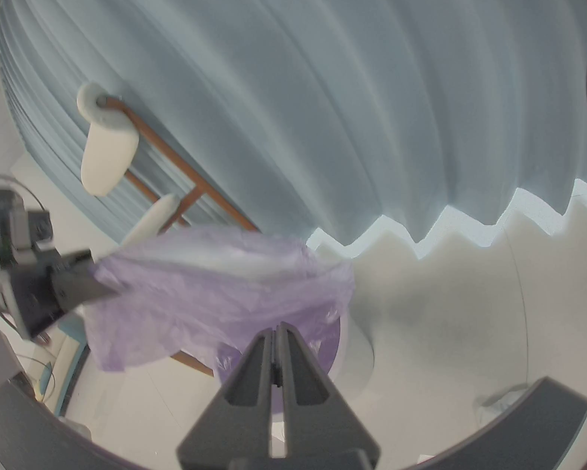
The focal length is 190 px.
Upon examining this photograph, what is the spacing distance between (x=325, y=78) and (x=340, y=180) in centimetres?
22.0

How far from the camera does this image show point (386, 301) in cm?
40.4

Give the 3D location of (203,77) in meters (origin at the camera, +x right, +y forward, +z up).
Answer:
(-0.206, 0.343, 0.370)

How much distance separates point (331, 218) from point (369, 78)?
331 mm

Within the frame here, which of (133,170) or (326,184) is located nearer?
(326,184)

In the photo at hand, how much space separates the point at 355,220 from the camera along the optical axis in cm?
50.7

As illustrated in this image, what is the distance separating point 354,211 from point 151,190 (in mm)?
709

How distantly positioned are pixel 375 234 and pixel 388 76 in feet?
1.312

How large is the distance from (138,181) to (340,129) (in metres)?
0.674

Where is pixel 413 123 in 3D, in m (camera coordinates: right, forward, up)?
(0.196, 0.257, 0.177)

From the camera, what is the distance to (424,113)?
0.258 metres

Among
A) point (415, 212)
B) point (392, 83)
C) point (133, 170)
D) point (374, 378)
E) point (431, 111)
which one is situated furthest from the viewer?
point (133, 170)

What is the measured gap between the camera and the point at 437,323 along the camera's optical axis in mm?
308

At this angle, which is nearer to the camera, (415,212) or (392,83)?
(392,83)

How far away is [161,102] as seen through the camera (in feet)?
1.076

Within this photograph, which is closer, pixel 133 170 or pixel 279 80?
pixel 279 80

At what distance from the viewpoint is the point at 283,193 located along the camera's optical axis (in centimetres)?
55.8

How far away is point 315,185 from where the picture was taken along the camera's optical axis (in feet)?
1.397

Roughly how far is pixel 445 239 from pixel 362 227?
217 millimetres

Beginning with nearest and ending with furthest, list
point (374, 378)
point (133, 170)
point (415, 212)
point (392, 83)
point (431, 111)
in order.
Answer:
point (392, 83)
point (431, 111)
point (374, 378)
point (415, 212)
point (133, 170)

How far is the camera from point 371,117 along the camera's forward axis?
284 mm

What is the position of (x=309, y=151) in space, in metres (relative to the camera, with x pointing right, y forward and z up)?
(0.034, 0.378, 0.171)

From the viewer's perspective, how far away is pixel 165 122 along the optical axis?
13.90 inches
